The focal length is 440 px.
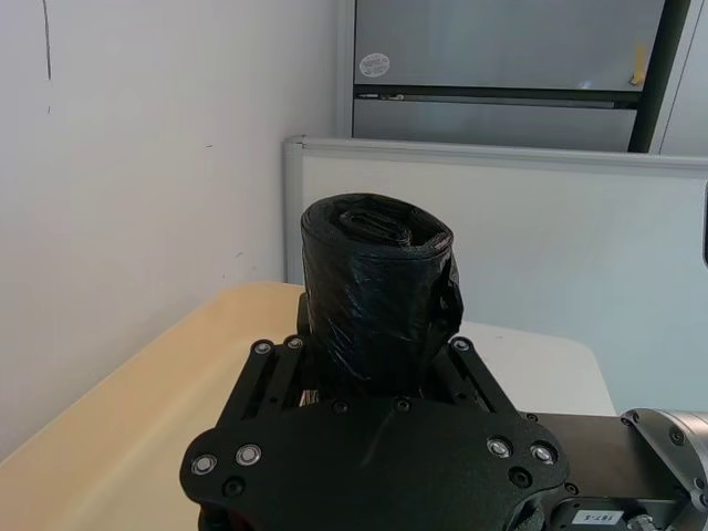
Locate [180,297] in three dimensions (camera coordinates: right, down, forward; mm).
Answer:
(-224, 38, 566)

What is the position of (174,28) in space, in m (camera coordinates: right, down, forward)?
(-0.198, -0.265, 0.477)

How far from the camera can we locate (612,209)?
0.768 m

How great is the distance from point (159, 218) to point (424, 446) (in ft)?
1.530

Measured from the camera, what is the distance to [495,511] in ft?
0.345

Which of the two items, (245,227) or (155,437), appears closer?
(155,437)

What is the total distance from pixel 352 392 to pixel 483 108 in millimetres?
1395

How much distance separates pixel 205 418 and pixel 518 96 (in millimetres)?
1301

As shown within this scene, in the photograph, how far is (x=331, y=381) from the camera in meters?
0.152

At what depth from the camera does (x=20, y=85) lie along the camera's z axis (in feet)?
1.065

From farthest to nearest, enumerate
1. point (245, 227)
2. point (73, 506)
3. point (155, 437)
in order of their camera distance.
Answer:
point (245, 227) > point (155, 437) > point (73, 506)

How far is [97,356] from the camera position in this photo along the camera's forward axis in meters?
0.443

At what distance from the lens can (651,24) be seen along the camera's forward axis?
1230mm

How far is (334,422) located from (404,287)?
0.046 m

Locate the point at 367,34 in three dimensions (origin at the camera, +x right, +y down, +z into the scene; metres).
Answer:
(0.047, -0.744, 1.384)

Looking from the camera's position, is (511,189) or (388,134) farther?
(388,134)

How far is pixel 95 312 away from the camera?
432mm

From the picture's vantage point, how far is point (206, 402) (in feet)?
1.639

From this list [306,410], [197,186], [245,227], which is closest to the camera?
[306,410]

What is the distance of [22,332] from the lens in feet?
1.176

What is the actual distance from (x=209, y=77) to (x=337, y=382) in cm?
53.0

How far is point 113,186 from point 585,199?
28.94 inches

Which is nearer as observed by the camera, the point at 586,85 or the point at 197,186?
the point at 197,186
